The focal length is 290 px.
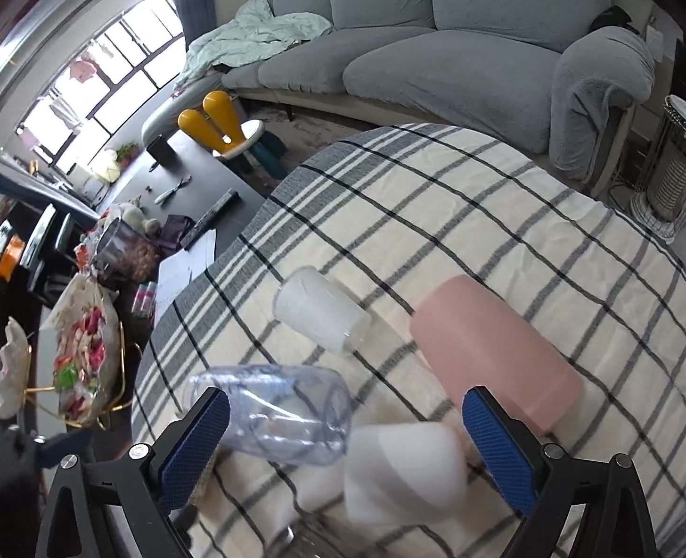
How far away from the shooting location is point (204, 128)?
932 millimetres

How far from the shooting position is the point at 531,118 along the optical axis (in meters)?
0.446

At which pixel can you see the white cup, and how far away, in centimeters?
(405, 471), 12.1 centimeters

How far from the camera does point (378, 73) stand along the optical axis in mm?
708

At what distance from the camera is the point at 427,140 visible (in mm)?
319

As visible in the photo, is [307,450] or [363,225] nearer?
[307,450]

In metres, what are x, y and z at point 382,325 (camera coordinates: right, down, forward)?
(0.032, 0.037, 0.230)

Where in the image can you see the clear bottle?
(275, 415)

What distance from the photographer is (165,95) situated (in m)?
2.921

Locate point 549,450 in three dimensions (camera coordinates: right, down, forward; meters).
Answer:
(0.060, 0.048, 0.057)

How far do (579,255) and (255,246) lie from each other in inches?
13.26

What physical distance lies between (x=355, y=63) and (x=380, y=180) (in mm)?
775

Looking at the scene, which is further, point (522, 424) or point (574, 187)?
point (574, 187)

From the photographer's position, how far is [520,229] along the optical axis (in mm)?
228

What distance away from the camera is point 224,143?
103.1 centimetres

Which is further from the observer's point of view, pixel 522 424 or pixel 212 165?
pixel 212 165

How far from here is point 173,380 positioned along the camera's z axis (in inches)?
10.86

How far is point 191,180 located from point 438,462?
0.860m

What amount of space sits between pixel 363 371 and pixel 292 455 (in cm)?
8.8
